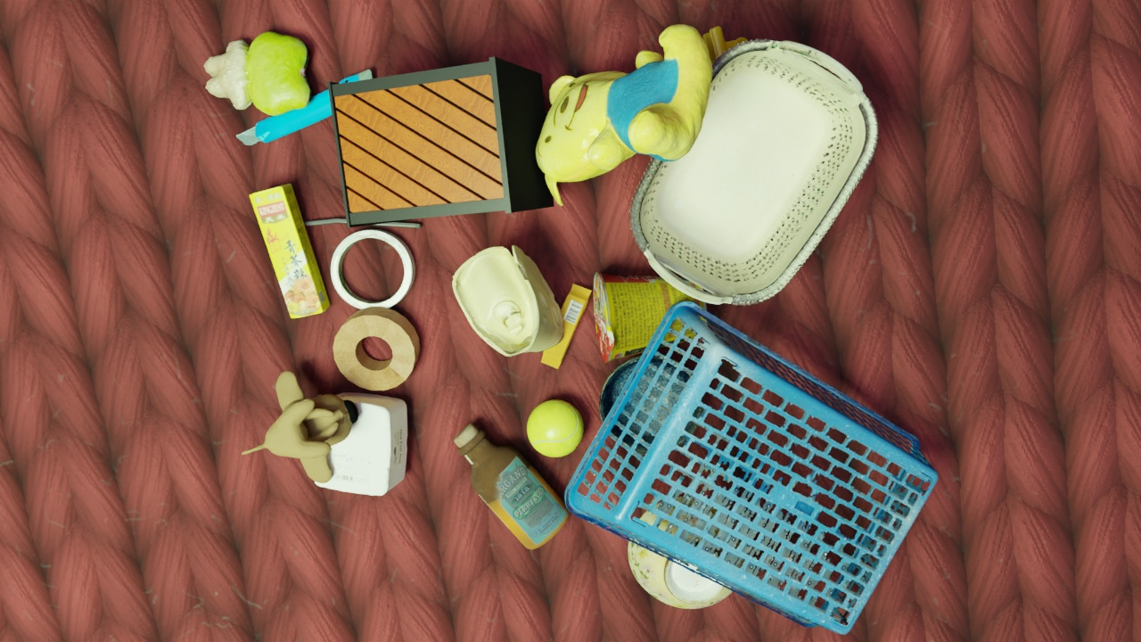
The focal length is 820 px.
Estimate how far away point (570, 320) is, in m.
0.929
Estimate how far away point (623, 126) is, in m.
0.734
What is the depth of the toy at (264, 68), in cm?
89.5
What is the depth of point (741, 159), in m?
0.761
